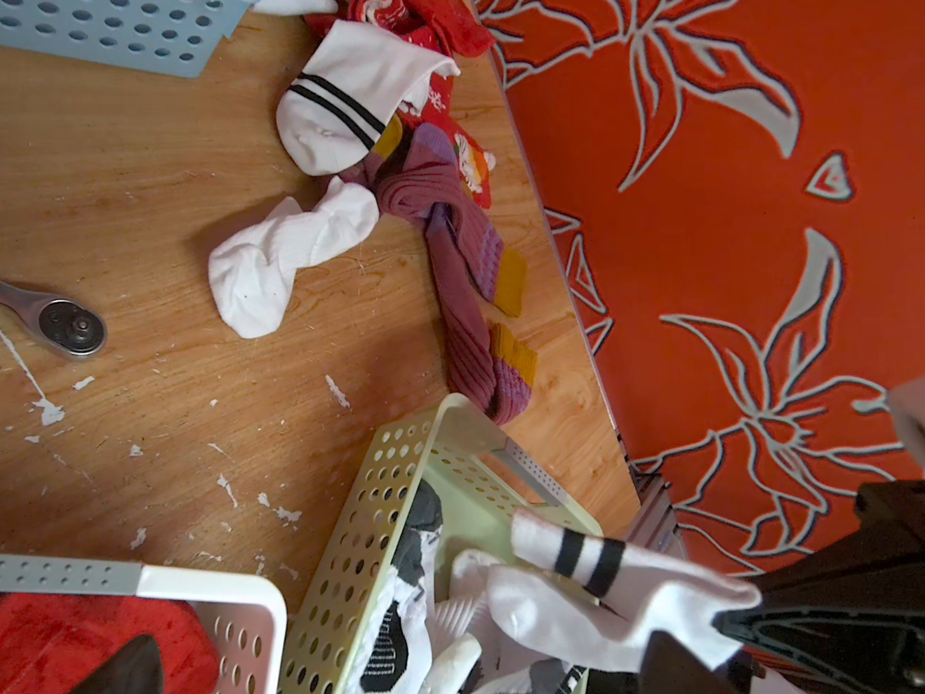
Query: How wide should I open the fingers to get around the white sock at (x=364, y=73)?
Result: about 7.6 cm
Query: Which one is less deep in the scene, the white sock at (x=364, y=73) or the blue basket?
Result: the blue basket
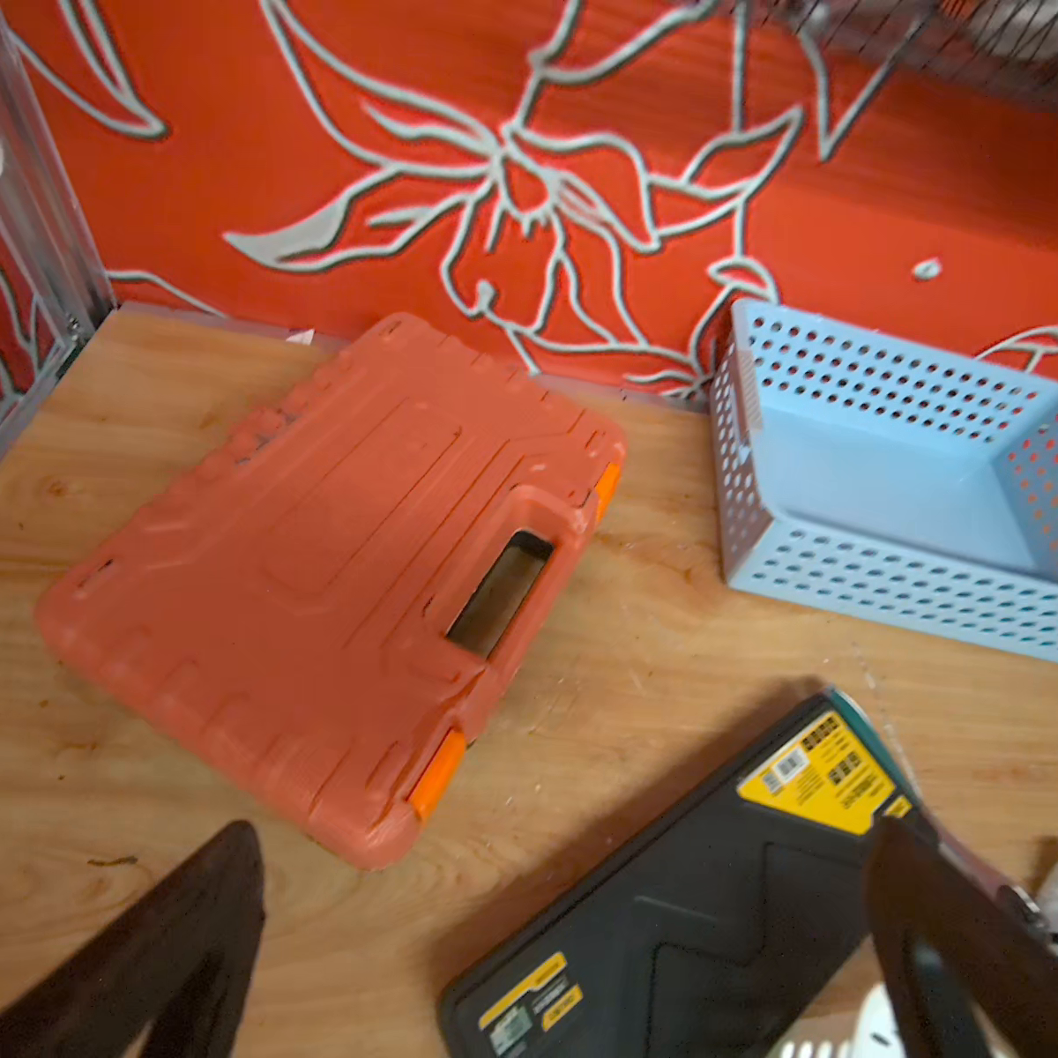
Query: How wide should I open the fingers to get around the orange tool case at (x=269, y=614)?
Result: about 18.6 cm
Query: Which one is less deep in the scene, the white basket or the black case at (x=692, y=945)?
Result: the black case
